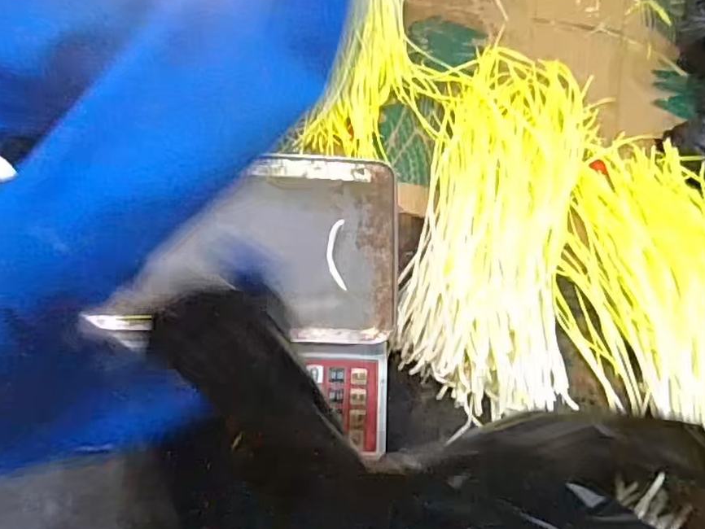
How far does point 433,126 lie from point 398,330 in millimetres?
342

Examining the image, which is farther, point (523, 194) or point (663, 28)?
point (663, 28)

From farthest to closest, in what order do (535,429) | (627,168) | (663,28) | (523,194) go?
(663,28), (627,168), (523,194), (535,429)

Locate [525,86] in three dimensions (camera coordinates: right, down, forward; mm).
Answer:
(253, -260, 875)

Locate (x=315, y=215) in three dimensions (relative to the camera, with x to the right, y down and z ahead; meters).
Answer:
(-0.041, -0.054, 0.650)

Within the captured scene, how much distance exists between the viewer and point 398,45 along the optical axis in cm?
93.8

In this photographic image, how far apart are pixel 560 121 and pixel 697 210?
21.1 cm

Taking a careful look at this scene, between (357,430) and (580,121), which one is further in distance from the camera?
(580,121)

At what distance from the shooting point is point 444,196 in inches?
29.60

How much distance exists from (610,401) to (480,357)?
0.158 m

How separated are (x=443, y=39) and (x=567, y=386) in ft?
2.080

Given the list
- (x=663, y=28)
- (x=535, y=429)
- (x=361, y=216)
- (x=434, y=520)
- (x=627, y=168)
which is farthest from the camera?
(x=663, y=28)

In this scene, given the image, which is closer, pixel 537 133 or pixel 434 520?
pixel 434 520

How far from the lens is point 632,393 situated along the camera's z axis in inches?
25.13

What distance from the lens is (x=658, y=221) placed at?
0.725m

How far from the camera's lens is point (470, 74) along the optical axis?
914 mm

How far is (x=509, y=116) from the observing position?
0.814 metres

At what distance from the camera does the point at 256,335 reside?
54.0 cm

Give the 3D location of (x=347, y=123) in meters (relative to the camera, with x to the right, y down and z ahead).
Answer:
(-0.007, -0.195, 0.823)

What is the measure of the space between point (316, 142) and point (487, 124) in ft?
0.761

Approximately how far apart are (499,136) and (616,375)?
0.334m

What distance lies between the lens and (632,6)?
1.069m

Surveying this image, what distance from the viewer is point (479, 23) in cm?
102.9
